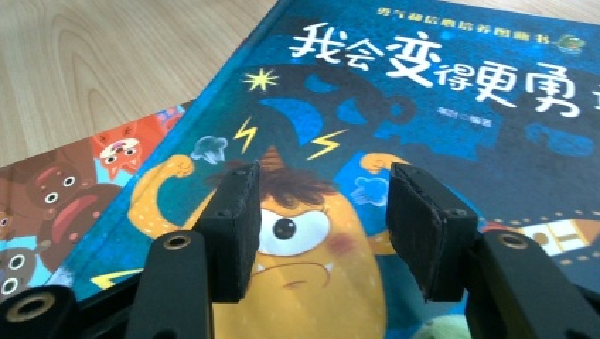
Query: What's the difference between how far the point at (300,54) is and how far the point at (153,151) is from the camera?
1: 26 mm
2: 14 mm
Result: 1
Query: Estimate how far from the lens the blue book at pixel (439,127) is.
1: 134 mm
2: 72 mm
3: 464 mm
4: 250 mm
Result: 1
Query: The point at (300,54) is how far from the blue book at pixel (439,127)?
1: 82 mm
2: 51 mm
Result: 1
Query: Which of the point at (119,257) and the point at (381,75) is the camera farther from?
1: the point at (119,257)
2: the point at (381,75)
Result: 2
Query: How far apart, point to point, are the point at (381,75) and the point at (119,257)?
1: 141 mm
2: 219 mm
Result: 1
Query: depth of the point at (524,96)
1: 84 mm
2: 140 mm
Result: 2
